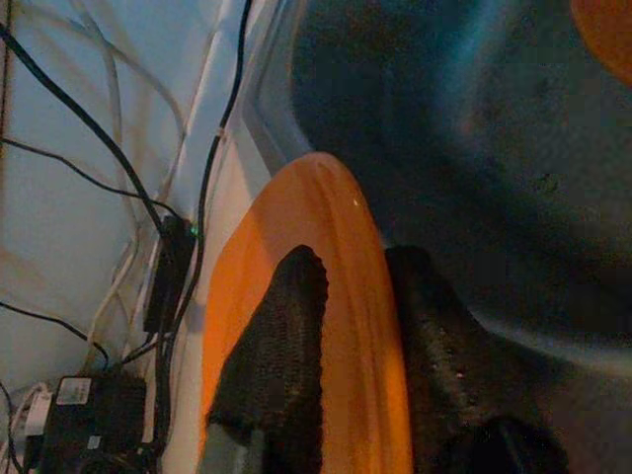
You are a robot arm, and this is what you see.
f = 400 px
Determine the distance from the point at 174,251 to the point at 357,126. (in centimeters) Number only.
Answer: 25.8
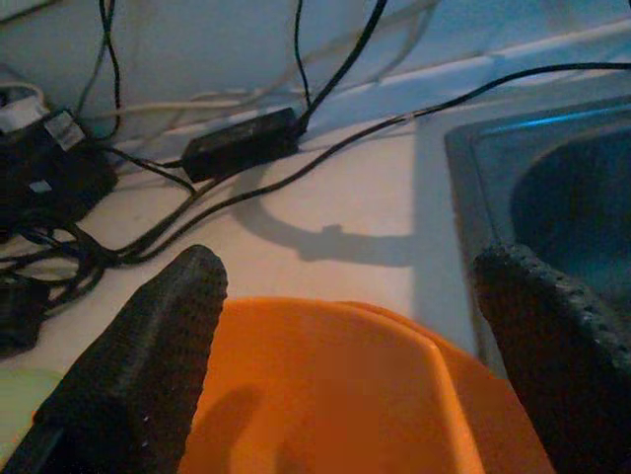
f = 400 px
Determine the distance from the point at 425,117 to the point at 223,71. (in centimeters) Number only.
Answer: 21.9
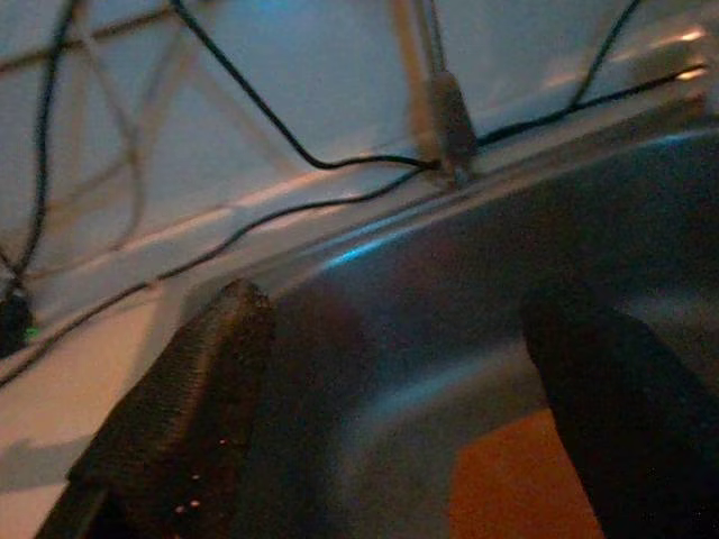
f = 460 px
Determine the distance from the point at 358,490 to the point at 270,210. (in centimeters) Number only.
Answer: 25.7
